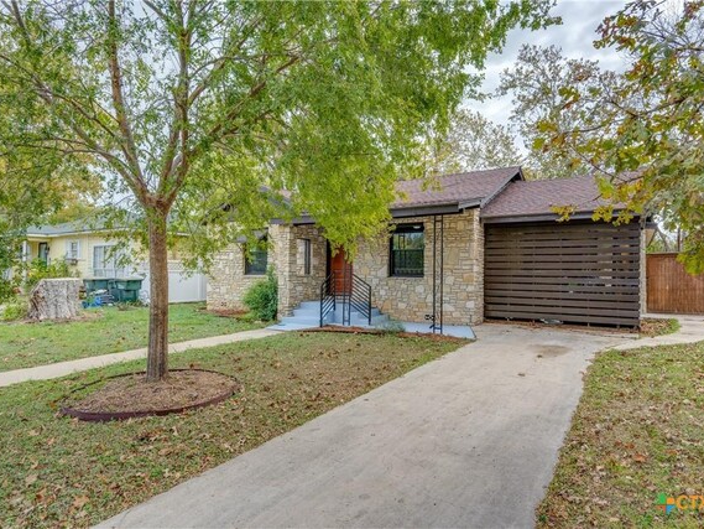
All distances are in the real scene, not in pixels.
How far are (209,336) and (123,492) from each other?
22.4 ft

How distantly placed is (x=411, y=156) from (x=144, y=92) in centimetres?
317

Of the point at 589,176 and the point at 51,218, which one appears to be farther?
the point at 589,176

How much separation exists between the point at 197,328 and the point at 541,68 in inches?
739

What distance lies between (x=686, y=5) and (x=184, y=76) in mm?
4245

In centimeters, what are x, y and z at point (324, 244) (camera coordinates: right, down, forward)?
(-86, -63, 1365)

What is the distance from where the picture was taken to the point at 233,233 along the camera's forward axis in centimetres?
668

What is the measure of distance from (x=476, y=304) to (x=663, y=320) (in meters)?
5.34

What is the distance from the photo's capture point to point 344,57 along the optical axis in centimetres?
385

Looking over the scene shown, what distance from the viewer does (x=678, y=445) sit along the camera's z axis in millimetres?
3724

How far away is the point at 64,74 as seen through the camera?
445 cm

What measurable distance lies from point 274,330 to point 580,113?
29.5ft

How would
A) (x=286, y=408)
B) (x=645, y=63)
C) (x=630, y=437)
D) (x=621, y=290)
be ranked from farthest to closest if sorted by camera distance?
(x=621, y=290) → (x=286, y=408) → (x=630, y=437) → (x=645, y=63)

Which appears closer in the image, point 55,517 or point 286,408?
point 55,517

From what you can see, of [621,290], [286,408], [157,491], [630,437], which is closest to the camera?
[157,491]

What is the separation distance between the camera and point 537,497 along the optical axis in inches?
117

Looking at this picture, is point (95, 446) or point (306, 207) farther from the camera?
point (306, 207)

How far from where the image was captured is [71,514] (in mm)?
2902

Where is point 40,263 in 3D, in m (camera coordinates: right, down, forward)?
(-3.68, -0.01, 5.15)

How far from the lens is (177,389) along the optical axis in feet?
17.4

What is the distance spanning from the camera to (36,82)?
434 centimetres

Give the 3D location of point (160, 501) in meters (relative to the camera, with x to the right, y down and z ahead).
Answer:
(-1.35, 1.66, 3.04)

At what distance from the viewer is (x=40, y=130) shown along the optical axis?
436 centimetres
